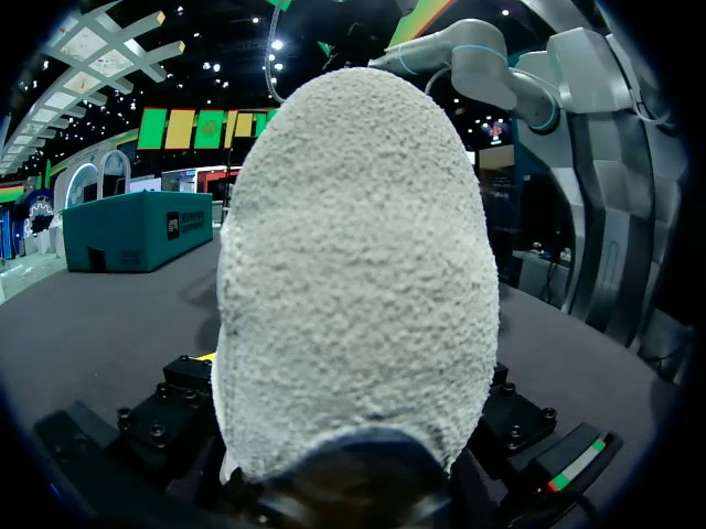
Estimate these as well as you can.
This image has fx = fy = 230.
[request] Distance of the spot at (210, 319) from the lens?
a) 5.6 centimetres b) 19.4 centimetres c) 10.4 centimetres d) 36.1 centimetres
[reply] b
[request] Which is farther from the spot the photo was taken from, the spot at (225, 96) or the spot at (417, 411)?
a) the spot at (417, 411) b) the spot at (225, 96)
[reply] b
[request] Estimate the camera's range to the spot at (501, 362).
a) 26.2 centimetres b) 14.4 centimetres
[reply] b
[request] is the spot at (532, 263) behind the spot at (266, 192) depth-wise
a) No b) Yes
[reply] b
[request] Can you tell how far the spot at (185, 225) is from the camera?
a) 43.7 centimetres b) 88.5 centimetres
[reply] a
